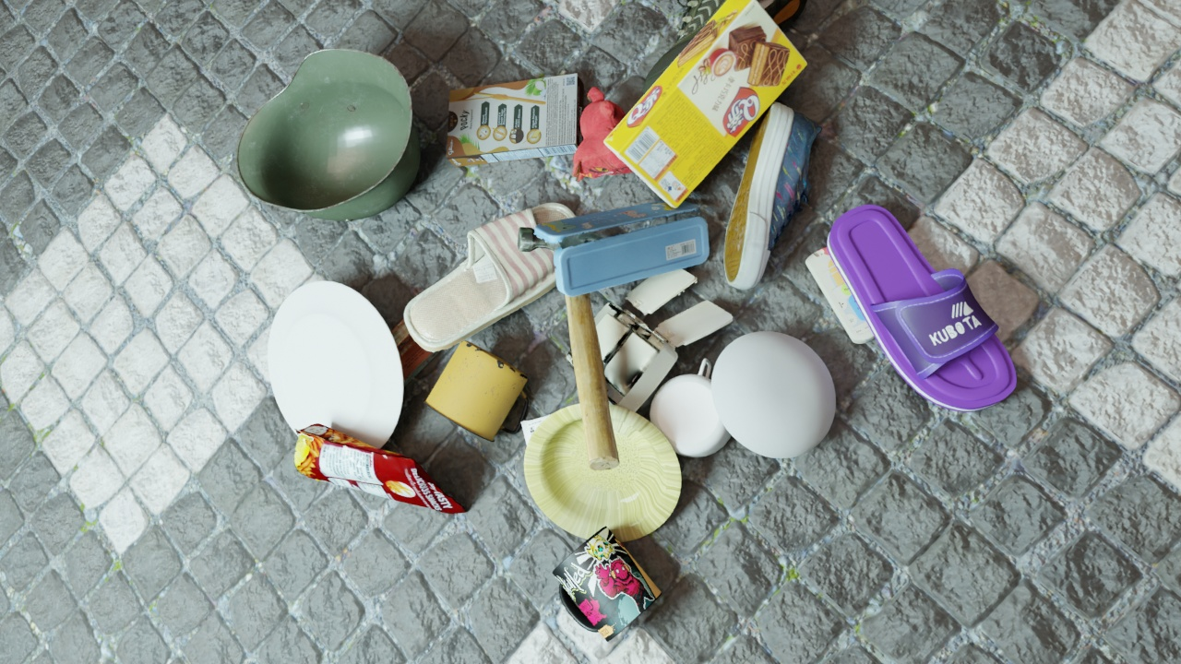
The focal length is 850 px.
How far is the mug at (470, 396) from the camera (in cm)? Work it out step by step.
Edge pixels: (442, 370), (511, 411)
True size across the line of sight ≈ 10.1 cm
Size in pixels = √((511 − 442)² + (411 − 370)²) = 80 px
Distance from the camera = focal length × true size ÷ size in pixels = 850 × 10.1 ÷ 80 = 107.3 cm
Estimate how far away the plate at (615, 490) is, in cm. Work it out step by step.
Edge pixels: (523, 472), (681, 472)
True size across the line of sight ≈ 18.6 cm
Size in pixels = 681 − 523 = 158 px
Distance from the camera = focal length × true size ÷ size in pixels = 850 × 18.6 ÷ 158 = 100.1 cm
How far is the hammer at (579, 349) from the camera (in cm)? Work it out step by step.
Edge pixels: (532, 228), (610, 468)
True size across the line of sight ≈ 29.1 cm
Size in pixels = √((610 − 532)² + (468 − 228)²) = 252 px
Distance from the camera = focal length × true size ÷ size in pixels = 850 × 29.1 ÷ 252 = 98.2 cm
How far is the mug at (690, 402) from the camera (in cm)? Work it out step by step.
Edge pixels: (677, 376), (699, 457)
True size across the line of sight ≈ 9.9 cm
Size in pixels = √((699 − 677)² + (457 − 376)²) = 84 px
Distance from the camera = focal length × true size ÷ size in pixels = 850 × 9.9 ÷ 84 = 100.2 cm
